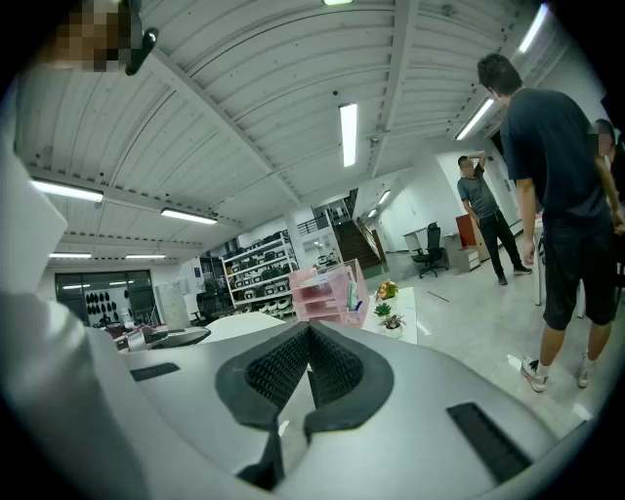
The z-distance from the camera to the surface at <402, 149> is 8.5 ft.
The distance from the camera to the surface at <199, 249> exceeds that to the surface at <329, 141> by 7.3 ft.
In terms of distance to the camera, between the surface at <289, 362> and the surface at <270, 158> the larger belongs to the surface at <270, 158>.
